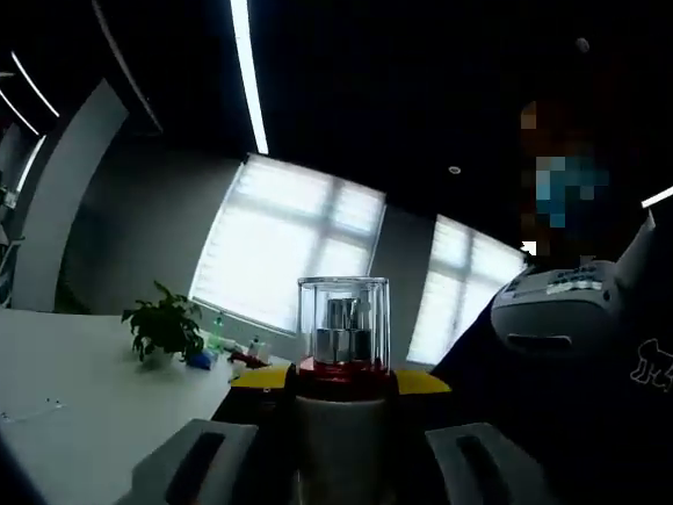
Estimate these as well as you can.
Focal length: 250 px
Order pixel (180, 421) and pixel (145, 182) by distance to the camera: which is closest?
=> Pixel (180, 421)
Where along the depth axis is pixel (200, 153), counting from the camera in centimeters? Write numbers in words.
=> Two hundred sixty-six centimetres
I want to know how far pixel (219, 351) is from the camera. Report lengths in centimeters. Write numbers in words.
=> One hundred forty-three centimetres
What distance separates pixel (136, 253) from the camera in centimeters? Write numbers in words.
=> Two hundred twenty-three centimetres
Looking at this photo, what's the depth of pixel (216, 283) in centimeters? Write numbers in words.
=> Two hundred thirty-nine centimetres
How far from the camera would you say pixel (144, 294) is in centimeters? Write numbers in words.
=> Two hundred fifteen centimetres
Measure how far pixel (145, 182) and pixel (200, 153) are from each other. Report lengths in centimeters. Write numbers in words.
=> Eighty-seven centimetres
